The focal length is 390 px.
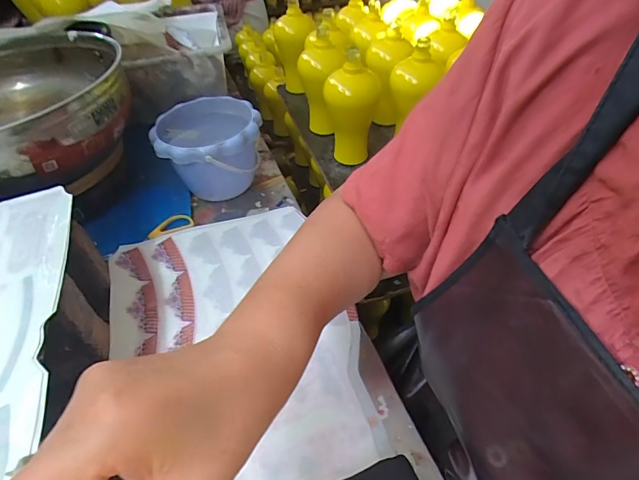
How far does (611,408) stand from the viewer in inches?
7.10

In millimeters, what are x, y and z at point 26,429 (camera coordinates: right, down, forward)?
(-201, 130, 268)

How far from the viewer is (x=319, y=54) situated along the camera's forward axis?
740mm

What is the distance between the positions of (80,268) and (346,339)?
30.1cm

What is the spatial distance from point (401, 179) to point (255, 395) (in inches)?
7.33

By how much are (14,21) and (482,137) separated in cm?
168.4

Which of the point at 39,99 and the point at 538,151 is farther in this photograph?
the point at 39,99

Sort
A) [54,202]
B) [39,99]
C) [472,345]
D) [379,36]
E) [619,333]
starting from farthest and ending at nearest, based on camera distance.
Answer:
[379,36], [39,99], [54,202], [472,345], [619,333]

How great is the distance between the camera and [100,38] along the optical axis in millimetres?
581

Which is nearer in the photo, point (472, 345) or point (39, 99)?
point (472, 345)

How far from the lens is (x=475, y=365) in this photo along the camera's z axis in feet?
0.82

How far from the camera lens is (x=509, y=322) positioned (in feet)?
0.75

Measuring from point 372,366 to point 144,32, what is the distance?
67.4 centimetres

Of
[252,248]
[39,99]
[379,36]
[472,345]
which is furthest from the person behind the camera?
[379,36]

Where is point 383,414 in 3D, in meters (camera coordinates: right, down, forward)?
(0.062, 0.170, 0.380)

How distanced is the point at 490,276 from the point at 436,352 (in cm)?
7.6

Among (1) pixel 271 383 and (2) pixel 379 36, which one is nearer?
(1) pixel 271 383

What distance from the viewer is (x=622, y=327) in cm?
19.2

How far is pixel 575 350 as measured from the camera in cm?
19.5

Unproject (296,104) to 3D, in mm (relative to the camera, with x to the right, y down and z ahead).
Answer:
(-63, -362, 1040)

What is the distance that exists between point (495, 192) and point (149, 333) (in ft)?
1.32

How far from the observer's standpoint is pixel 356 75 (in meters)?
0.67

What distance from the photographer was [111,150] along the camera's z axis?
53.4 centimetres
